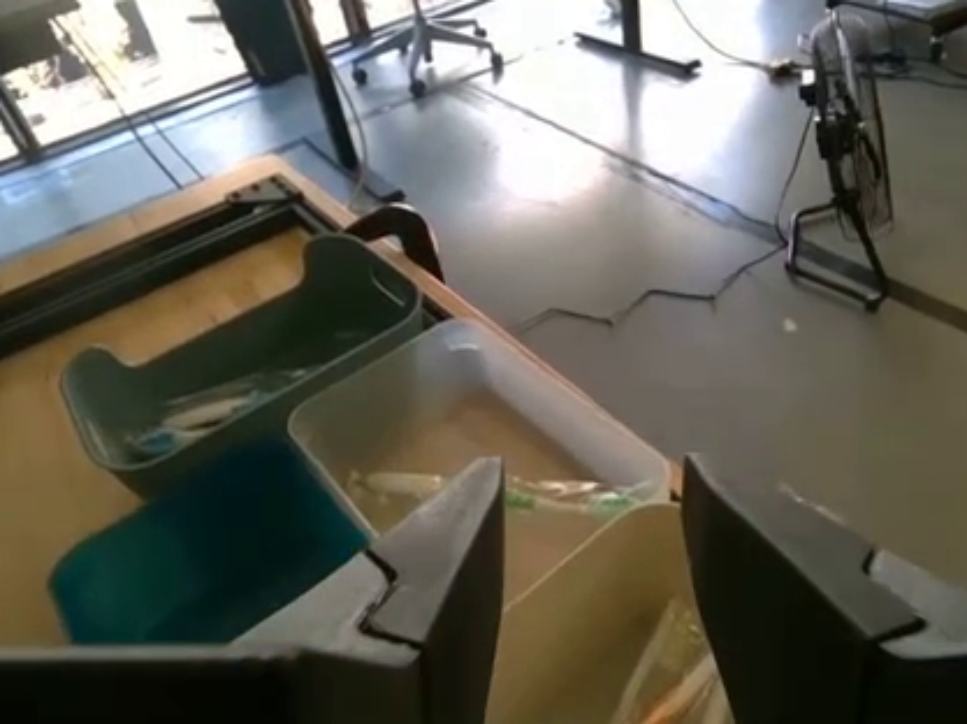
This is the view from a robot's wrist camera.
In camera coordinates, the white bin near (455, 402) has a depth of 48 cm.
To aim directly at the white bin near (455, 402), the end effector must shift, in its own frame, down.
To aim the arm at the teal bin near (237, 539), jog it 18 cm to the left and 19 cm down.
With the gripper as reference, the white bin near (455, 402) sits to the left.
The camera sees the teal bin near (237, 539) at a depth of 42 cm.
